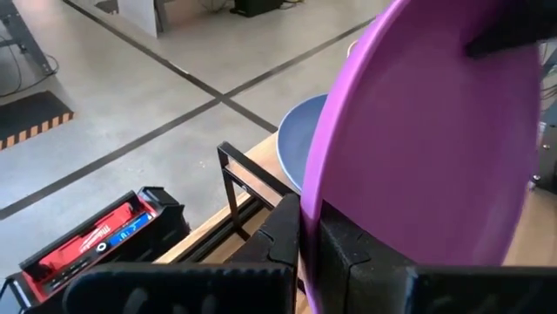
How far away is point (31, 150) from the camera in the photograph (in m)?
1.74

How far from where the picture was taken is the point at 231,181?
0.33 metres

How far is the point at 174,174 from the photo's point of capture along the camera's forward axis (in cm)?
162.9

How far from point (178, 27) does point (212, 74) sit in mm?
1168

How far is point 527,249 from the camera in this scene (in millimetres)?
409

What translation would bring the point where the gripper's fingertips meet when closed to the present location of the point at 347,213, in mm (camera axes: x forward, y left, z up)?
(9, -18, -4)

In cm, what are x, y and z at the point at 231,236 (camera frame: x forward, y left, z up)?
(40.8, 7.0, -11.2)

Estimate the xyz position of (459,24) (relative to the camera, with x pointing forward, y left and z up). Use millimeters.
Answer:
(135, -87, 65)

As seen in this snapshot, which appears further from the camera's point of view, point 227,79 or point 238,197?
point 227,79

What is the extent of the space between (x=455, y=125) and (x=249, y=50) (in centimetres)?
290.2

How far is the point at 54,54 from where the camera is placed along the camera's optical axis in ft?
8.57

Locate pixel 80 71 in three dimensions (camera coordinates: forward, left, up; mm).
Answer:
(2419, 1733, 757)

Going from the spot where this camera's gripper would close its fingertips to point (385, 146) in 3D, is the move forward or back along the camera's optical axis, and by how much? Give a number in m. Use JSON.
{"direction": "forward", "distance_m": 0.019}

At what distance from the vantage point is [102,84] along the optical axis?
2.29m

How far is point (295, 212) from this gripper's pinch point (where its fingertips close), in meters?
0.02

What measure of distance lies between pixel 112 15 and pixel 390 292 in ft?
13.87

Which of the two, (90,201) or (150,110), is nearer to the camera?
(90,201)

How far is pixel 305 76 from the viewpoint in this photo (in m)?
2.48

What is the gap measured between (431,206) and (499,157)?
64mm

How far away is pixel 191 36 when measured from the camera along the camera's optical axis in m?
3.00

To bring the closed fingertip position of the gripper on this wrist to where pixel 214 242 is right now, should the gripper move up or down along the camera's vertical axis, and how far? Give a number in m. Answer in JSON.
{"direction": "down", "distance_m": 0.095}

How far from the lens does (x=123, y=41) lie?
112.56 inches

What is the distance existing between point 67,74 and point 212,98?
4.362 feet

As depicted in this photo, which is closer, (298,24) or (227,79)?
(227,79)

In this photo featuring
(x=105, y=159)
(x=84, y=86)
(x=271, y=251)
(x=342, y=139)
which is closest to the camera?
(x=271, y=251)

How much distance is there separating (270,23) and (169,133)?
2.12 metres

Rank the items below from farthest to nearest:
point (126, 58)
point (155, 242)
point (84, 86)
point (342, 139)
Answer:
point (126, 58) > point (84, 86) > point (155, 242) > point (342, 139)
